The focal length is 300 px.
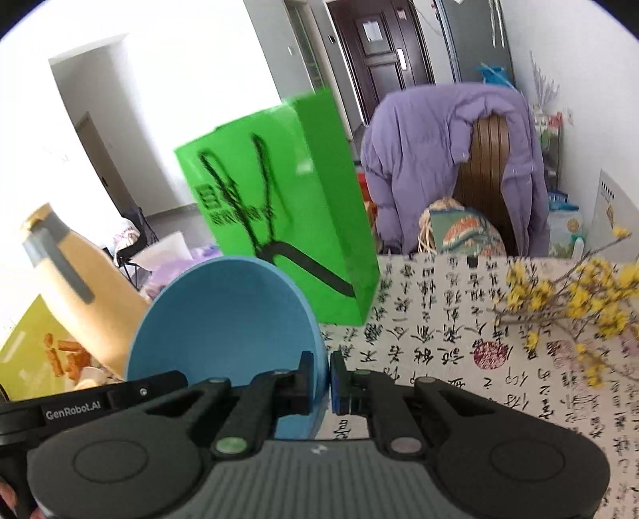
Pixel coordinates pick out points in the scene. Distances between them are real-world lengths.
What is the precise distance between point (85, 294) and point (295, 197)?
317mm

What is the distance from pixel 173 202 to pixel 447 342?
3878mm

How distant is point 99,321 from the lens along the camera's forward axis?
0.35 meters

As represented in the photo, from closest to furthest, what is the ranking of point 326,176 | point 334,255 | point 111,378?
point 326,176
point 334,255
point 111,378

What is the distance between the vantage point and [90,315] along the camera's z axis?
34.0 centimetres

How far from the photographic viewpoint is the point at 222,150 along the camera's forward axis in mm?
264

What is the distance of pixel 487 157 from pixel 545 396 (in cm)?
72.4

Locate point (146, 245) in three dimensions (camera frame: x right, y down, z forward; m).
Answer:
(-1.396, -0.344, 2.075)

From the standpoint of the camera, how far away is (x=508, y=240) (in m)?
0.80

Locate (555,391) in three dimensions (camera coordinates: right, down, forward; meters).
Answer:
(0.246, 0.108, 0.224)

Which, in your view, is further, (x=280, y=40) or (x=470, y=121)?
(x=280, y=40)

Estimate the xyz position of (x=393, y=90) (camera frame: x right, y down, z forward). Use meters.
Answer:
(1.080, -2.938, 3.584)

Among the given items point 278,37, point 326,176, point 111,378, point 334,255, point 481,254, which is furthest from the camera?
point 278,37

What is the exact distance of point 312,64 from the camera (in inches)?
104.53

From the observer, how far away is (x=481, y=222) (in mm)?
676

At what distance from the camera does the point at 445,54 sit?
2.84m

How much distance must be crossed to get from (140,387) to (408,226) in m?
0.89

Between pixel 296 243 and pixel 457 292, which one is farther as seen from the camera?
pixel 457 292

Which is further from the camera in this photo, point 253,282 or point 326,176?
point 326,176

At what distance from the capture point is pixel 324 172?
264mm

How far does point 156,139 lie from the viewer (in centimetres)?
274.6

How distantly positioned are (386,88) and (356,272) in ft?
14.72

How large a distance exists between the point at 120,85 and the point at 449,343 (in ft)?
13.06
